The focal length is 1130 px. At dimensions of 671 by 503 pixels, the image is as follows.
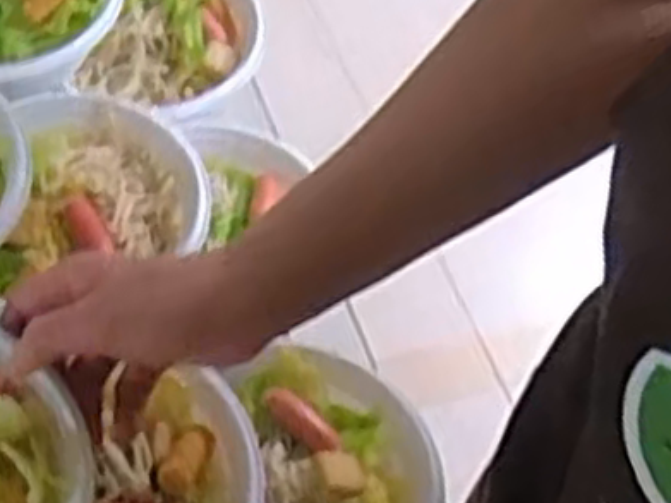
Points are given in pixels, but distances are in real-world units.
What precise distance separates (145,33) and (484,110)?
404 millimetres

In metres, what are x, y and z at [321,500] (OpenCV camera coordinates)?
(-0.008, 0.136, 0.630)

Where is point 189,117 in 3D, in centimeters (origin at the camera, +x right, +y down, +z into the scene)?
(-10.0, -9.2, 78.0)

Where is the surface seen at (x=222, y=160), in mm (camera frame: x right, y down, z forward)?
(-76, -62, 772)

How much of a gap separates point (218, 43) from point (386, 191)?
14.66 inches

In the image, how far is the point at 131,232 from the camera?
0.655 metres

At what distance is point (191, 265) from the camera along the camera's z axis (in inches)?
19.48

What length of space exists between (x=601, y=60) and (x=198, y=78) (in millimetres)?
401

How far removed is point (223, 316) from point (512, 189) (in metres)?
0.129

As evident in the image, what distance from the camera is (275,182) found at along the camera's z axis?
75.8 centimetres

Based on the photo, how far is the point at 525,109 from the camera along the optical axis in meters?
0.478

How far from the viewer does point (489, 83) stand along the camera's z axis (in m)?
0.479

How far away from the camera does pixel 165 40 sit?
32.27 inches

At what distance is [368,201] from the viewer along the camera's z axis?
48.8cm

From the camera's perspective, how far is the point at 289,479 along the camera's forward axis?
63.1cm

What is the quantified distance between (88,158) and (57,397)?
0.209 meters

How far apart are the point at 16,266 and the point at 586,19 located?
1.094 feet

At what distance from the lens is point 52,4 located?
2.423 ft
